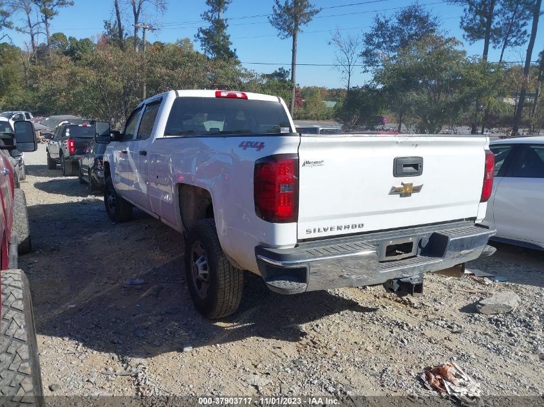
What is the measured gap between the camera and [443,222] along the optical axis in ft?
12.4

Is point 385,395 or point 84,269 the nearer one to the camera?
point 385,395

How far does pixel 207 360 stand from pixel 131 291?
1670 mm

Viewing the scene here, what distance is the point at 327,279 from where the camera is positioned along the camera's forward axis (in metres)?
3.03

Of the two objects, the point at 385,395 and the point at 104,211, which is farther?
the point at 104,211

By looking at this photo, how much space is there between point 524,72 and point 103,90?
69.7 feet

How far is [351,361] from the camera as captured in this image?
3.36 m

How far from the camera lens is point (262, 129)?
5594mm

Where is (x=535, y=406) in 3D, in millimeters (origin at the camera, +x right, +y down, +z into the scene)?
(1704, 1317, 2891)

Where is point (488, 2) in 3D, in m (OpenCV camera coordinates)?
(12.34, -11.46, 25.41)

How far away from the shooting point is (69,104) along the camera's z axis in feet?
89.2

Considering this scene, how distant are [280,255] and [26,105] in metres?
50.2

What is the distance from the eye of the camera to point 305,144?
2.97 metres

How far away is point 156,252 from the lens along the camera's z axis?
5.89 meters

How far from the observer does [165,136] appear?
16.9ft

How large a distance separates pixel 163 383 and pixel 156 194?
248 cm

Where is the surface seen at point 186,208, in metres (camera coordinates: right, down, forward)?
(-0.86, 0.05, 4.49)

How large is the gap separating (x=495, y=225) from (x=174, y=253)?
4.19m

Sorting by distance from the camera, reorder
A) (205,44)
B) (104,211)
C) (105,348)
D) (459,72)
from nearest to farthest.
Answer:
1. (105,348)
2. (104,211)
3. (459,72)
4. (205,44)

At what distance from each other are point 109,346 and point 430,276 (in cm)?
353

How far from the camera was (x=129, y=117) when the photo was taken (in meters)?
6.61

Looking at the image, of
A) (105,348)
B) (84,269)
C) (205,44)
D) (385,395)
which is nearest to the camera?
(385,395)
